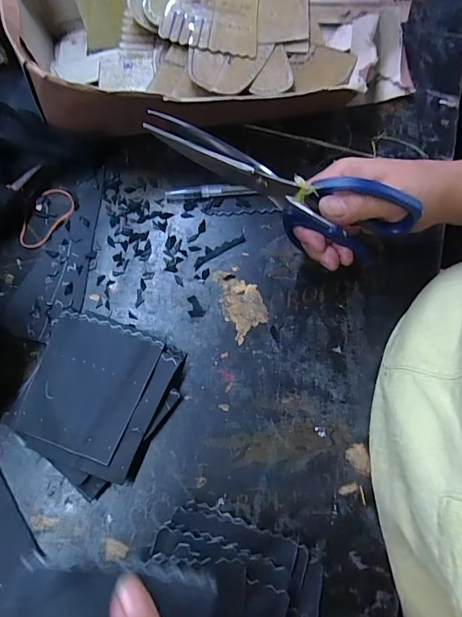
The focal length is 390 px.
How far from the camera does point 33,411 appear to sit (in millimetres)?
300

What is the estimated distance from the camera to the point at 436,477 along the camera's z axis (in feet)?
0.66

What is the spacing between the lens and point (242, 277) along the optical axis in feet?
1.14

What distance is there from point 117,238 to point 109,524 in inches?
9.21

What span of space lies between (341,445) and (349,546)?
6.9 centimetres

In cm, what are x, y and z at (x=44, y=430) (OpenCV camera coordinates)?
(-14.0, 9.1, 29.6)

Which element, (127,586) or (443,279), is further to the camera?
(443,279)

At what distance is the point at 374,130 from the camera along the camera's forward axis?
392 millimetres

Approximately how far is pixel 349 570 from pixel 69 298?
30.4cm

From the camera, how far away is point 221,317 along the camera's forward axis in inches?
13.29

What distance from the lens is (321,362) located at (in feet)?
1.07

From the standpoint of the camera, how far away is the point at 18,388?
319 millimetres

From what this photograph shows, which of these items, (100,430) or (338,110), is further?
(338,110)

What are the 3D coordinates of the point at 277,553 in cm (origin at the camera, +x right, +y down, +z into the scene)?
(3.3, 17.3, 27.9)

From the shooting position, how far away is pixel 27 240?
35.7 cm

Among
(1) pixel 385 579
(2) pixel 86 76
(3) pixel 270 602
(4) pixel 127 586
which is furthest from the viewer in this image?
(2) pixel 86 76

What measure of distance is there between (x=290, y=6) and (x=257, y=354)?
0.34 metres

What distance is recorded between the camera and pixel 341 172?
29.1 centimetres

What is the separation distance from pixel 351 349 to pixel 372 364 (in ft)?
0.07

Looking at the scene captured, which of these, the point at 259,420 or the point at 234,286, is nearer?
the point at 259,420

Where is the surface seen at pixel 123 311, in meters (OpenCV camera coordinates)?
(-0.093, 0.003, 0.339)

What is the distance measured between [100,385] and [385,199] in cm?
24.4

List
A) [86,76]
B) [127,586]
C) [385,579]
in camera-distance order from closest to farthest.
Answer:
[127,586], [385,579], [86,76]
